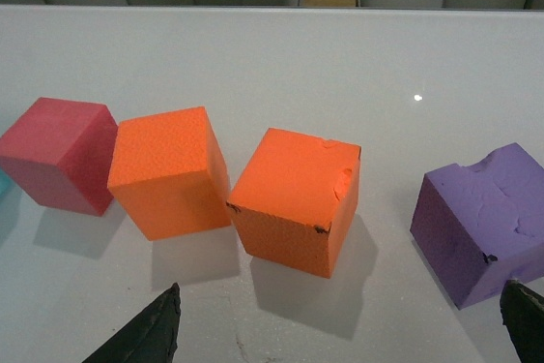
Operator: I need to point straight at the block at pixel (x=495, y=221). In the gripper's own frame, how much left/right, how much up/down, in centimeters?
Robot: 9 to the right, then 3 down
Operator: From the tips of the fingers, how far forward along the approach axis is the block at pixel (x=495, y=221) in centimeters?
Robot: 9
